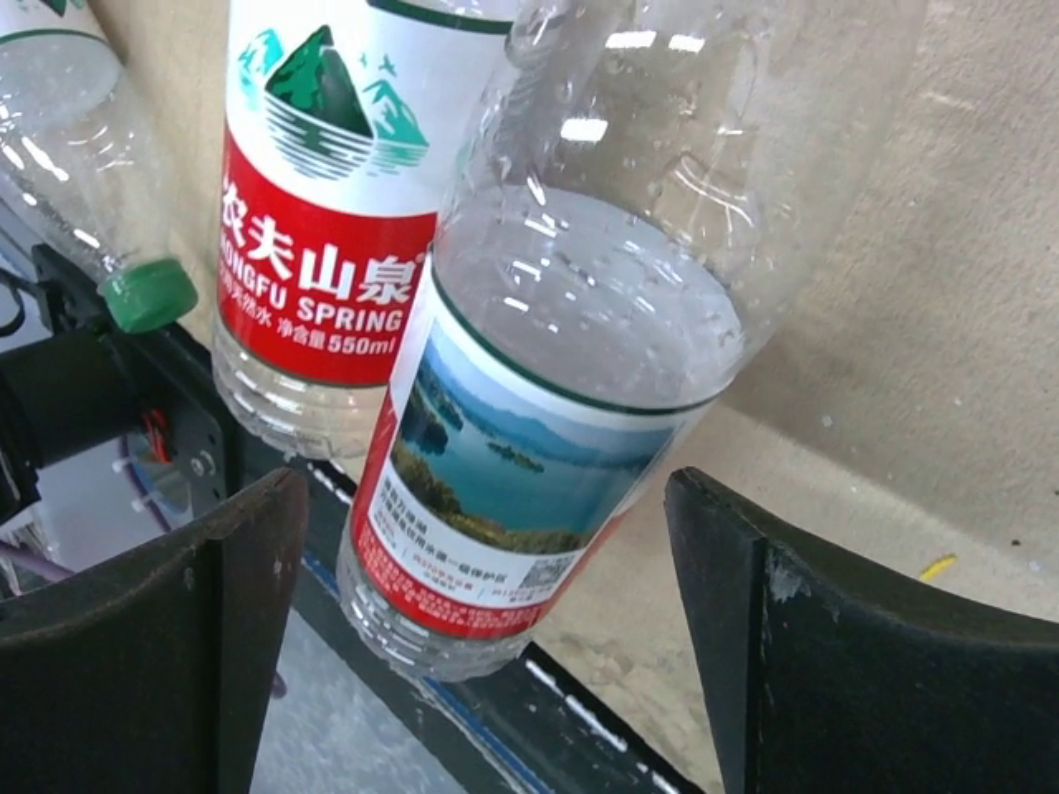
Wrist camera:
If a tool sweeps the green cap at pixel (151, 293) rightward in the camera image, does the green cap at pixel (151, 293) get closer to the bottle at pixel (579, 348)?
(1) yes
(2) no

1

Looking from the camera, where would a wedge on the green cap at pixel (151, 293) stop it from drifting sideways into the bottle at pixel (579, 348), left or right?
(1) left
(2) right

2

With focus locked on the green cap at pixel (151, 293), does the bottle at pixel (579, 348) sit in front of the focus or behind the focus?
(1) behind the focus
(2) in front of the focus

2

